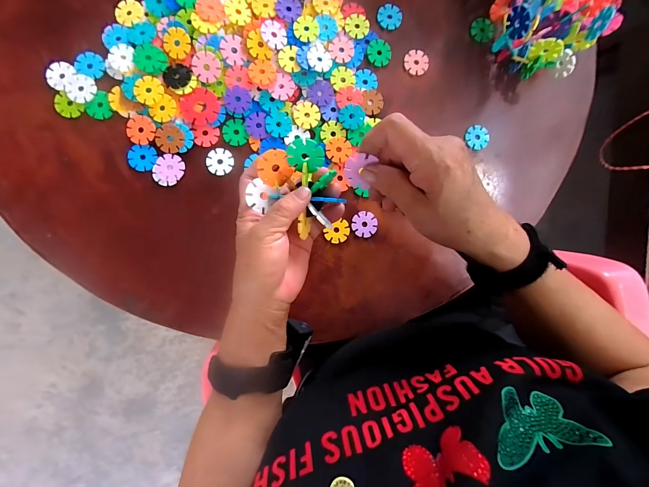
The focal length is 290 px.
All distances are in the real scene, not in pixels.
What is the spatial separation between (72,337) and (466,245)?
1.05m

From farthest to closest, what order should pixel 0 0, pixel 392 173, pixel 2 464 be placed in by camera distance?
pixel 2 464
pixel 0 0
pixel 392 173

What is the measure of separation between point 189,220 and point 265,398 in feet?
0.70

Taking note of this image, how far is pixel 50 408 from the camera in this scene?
0.80 meters

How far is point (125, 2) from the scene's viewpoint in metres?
0.33

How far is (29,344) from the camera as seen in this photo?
0.77m

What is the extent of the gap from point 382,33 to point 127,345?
3.217 ft

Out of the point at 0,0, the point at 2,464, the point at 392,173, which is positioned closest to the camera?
the point at 392,173

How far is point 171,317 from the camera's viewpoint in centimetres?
32.6

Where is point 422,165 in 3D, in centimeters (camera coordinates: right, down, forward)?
(6.7, -5.3, 19.4)

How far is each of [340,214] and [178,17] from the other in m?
0.30

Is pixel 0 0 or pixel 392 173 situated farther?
pixel 0 0

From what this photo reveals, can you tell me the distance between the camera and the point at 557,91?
38.5cm

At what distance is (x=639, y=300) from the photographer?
0.35m

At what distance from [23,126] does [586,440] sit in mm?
562

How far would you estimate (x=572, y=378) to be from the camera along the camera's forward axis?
0.637 feet

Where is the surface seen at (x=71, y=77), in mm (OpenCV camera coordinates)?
(-288, -188, 325)

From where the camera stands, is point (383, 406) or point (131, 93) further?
point (131, 93)

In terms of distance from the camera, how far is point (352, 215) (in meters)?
0.35

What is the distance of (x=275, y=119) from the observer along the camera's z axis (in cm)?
34.4

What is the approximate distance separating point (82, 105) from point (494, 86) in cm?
50.2

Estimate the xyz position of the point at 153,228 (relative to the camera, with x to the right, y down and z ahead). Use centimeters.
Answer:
(-19.9, -1.8, 33.1)

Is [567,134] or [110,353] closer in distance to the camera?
[567,134]
